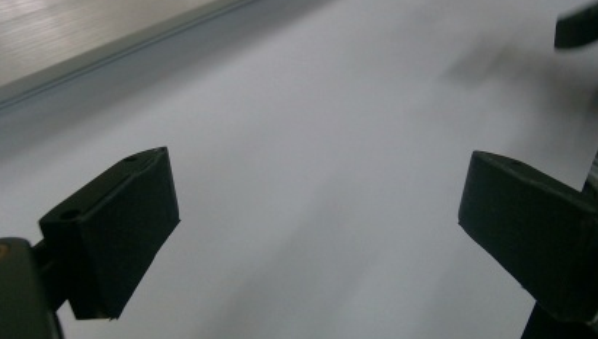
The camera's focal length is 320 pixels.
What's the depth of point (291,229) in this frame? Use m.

about 0.172 m

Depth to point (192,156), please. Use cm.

about 19.3 cm

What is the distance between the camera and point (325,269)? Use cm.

about 16.0 cm

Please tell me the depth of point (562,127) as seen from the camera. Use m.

about 0.246 m

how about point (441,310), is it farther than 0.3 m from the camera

no

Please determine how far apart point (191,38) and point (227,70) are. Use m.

about 0.051 m

